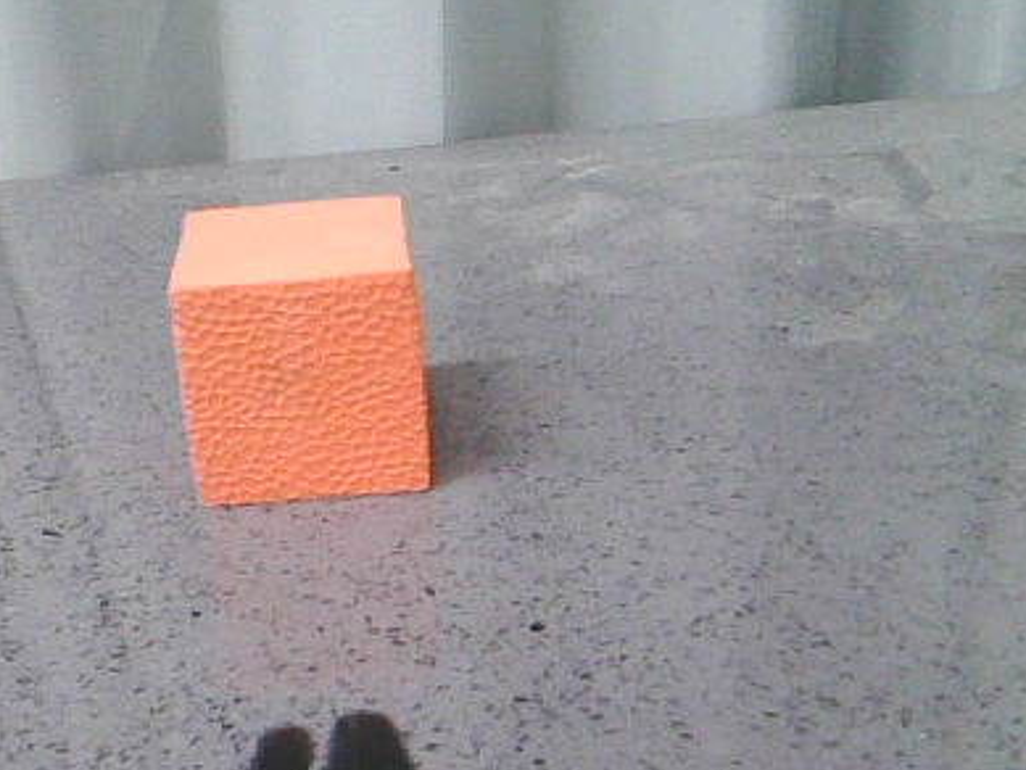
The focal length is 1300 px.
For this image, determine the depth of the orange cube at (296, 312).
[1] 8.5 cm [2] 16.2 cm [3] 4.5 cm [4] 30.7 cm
[4] 30.7 cm
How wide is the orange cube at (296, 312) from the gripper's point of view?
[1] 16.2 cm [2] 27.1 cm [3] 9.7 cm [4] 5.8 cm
[4] 5.8 cm
